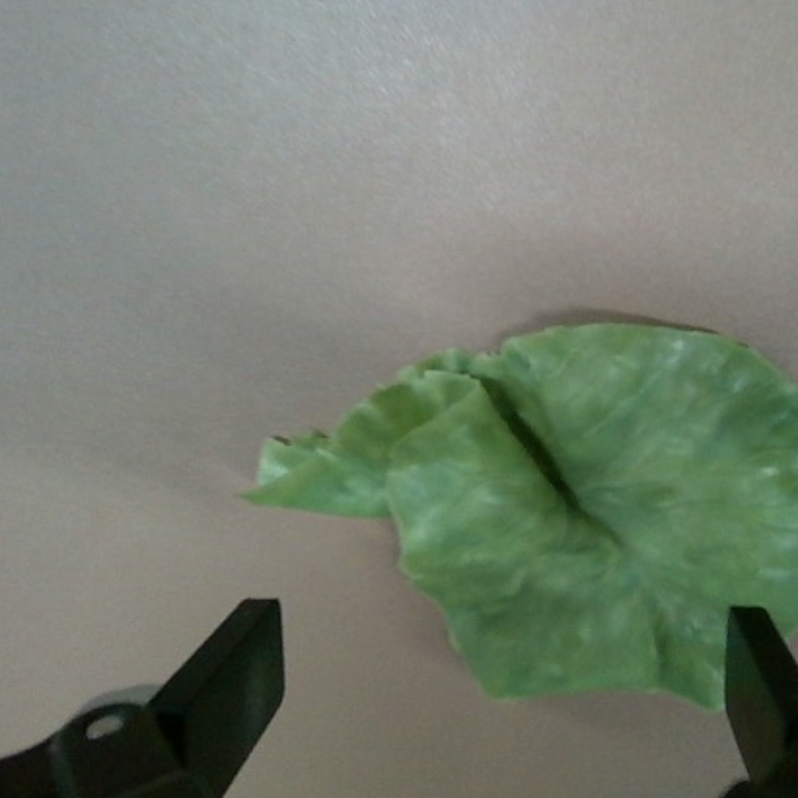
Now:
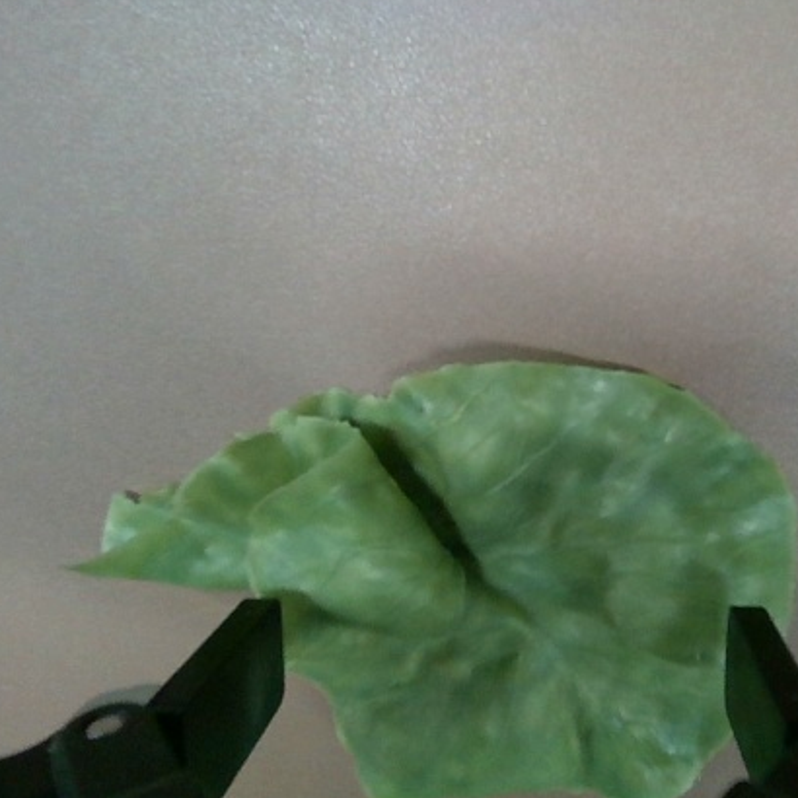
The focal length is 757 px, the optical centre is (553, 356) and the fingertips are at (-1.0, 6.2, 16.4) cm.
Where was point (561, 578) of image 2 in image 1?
[645, 506]
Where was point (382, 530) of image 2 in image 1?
[499, 463]
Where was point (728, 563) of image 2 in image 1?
[787, 493]
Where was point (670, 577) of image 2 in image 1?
[737, 504]
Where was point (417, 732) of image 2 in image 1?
[522, 637]
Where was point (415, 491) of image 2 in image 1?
[522, 433]
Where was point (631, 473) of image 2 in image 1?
[705, 418]
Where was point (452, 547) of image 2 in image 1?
[553, 481]
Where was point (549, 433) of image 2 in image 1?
[637, 384]
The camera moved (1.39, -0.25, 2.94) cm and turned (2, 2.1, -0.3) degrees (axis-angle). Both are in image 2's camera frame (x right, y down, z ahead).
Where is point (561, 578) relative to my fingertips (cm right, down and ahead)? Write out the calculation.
Same point in image 1: (645, 506)
Lens distortion: small
Corrected for the turn = (645, 506) rotated by (-2, -2.1, 0.3) degrees = (617, 533)
Shift in x = 617 - 561 = 56 px
Pixels from centre = 617 - 553 = 64 px
Depth = (focal length * move right - pixels from centre * move ahead) / shift = (757 * 1.39 - 64 * 2.94) / 56 = (1052.23 - 188.16) / 56 = 864.07 / 56 = 15.4 cm
Right of the camera = (x - centre x) * depth / focal length = (561 - 553) * 15.4 / 757 = 0.2 cm
Down from the camera = (y - centre y) * depth / focal length = (578 - 356) * 15.4 / 757 = 4.5 cm
Offset = (right, down, depth) - fingertips = (0.2, 4.5, 15.4) - (-1.0, 6.2, 16.4) = (1.2, -1.7, -1.0) cm
Would the fingertips close on that exact spot? maybe
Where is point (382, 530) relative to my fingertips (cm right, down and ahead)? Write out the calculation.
Same point in image 1: (499, 463)
Lens distortion: small
Corrected for the turn = (499, 463) rotated by (-2, -2.1, 0.3) degrees = (470, 490)
Shift in x = 470 - 382 = 88 px
Pixels from centre = 470 - 553 = -83 px
Depth = (focal length * move right - pixels from centre * move ahead) / shift = (757 * 1.39 - (-83) * 2.94) / 88 = (1052.23 - (-244.02)) / 88 = 1296.25 / 88 = 14.7 cm
Right of the camera = (x - centre x) * depth / focal length = (382 - 553) * 14.7 / 757 = -3.3 cm
Down from the camera = (y - centre y) * depth / focal length = (530 - 356) * 14.7 / 757 = 3.4 cm
Offset = (right, down, depth) - fingertips = (-3.3, 3.4, 14.7) - (-1.0, 6.2, 16.4) = (-2.3, -2.8, -1.7) cm
Would the fingertips close on that exact spot? no
